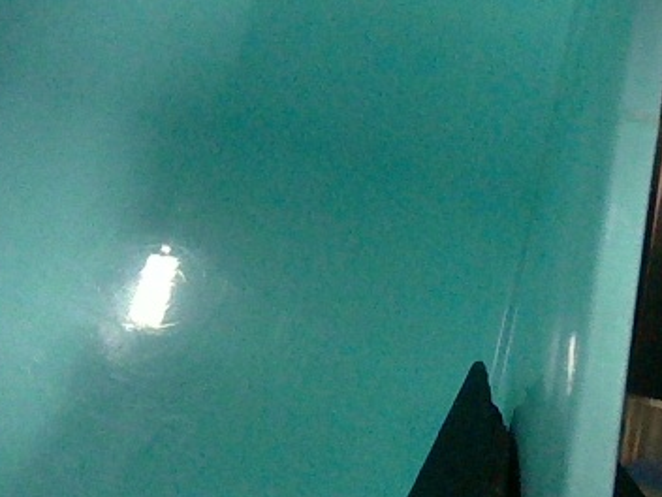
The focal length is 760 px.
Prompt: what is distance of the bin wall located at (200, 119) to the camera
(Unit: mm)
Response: 183

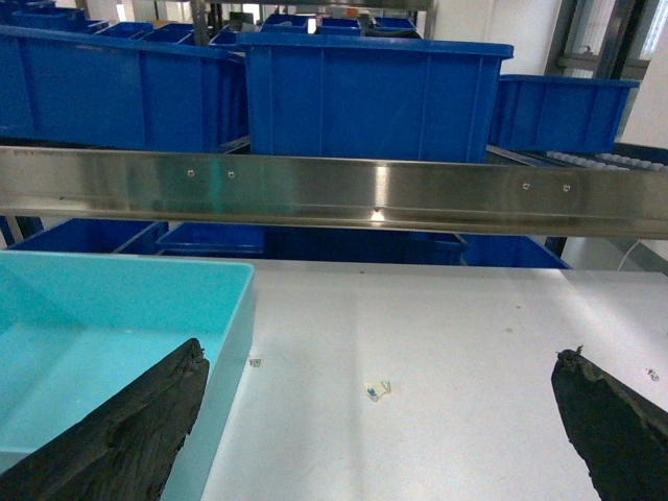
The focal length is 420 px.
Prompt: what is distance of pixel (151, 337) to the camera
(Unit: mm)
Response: 491

